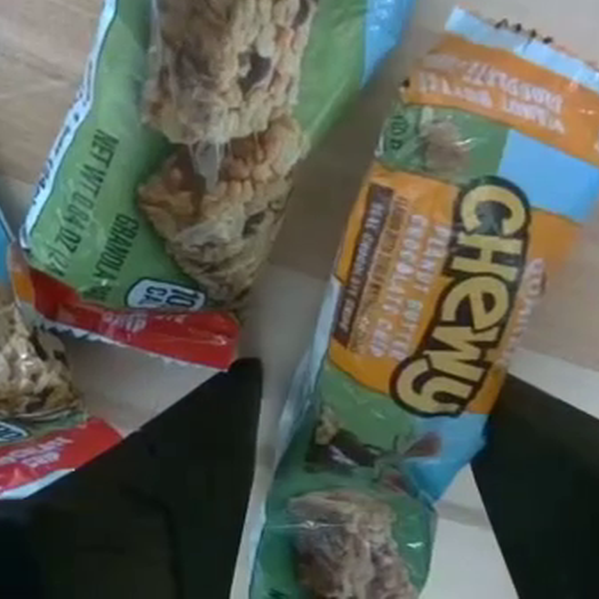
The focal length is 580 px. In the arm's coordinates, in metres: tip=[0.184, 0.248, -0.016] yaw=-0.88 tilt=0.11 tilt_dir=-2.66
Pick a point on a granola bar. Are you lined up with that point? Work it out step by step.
Granola bar: pixel (237, 9)
Where the gripper would land: (359, 380)
Offset right in the picture ≈ -0.019 m
Offset up in the picture ≈ 0.064 m
Picture right, in the arm's axes = (cos(yaw), sin(yaw)) = (cos(-0.88), sin(-0.88)) = (0.637, -0.771)
Picture up, in the arm's axes = (-sin(yaw), cos(yaw)) = (0.771, 0.637)
Move = offset right × picture right + offset up × picture up = -0.019 × (0.637, -0.771) + 0.064 × (0.771, 0.637) = (0.037, 0.055) m
New position = tip + move = (0.184, 0.248) + (0.037, 0.055) = (0.221, 0.303) m
Length of the move = √(0.037² + 0.055²) = 0.066 m
Lined up (within 0.02 m)? 0.066 ≥ 0.02, so no
